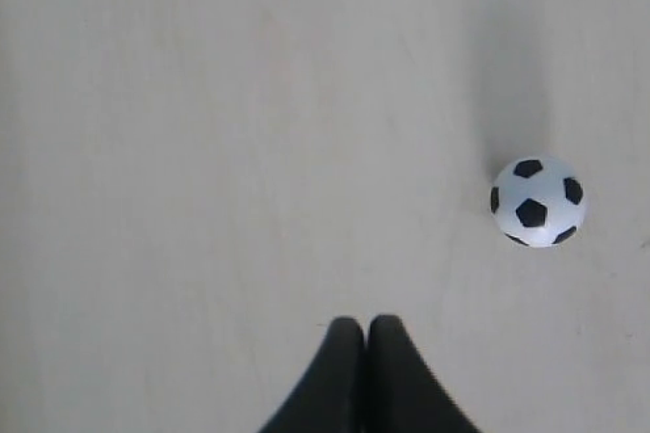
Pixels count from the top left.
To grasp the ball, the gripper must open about 3 cm.
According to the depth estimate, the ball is 24 cm from the camera.
